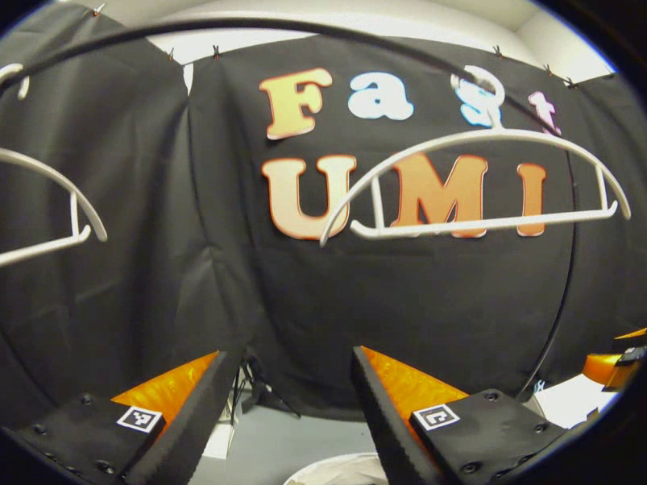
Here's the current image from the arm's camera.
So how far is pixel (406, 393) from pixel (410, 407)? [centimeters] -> 1.1cm
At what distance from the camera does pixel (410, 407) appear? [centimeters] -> 7.9cm
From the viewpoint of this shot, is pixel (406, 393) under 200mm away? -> yes
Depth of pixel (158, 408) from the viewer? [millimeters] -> 66mm
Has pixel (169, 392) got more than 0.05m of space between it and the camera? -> yes
